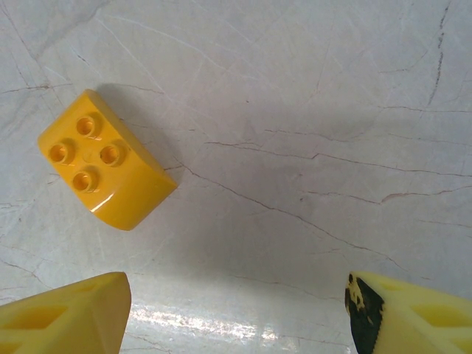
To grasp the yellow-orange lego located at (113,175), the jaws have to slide left.
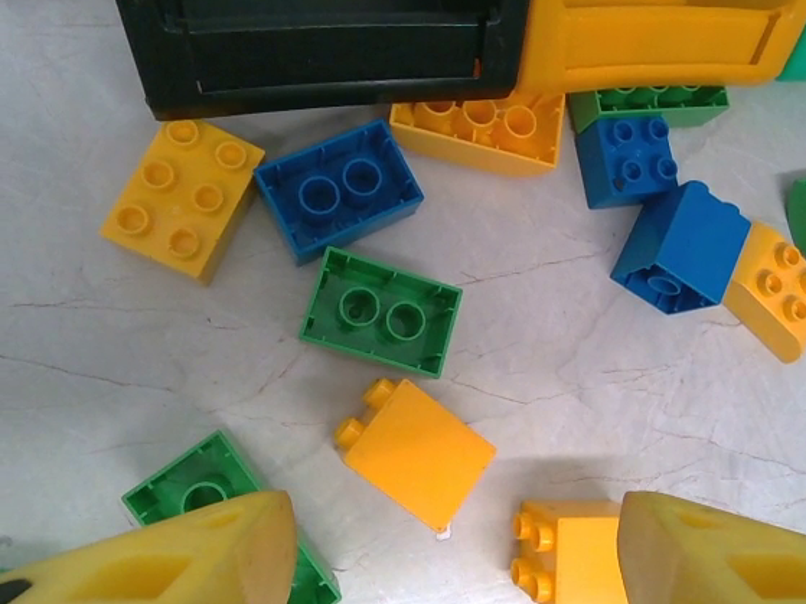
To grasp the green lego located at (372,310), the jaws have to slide left.
